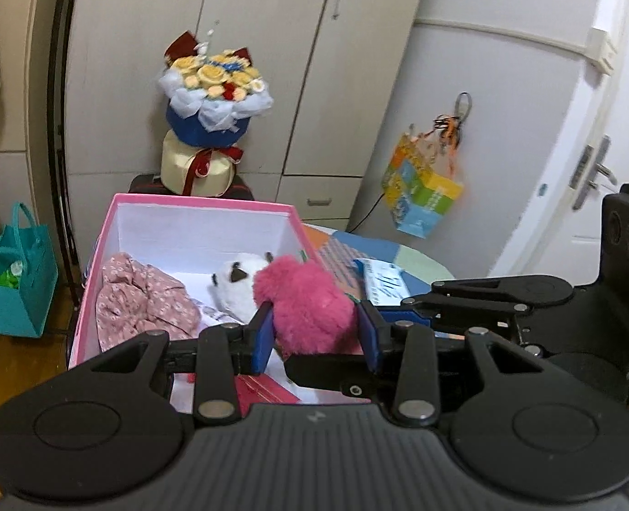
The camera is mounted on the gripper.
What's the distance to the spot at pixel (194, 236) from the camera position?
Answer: 37.3 cm.
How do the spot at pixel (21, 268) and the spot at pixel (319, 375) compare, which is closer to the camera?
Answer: The spot at pixel (319, 375).
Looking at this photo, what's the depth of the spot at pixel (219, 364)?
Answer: 7.9 cm.
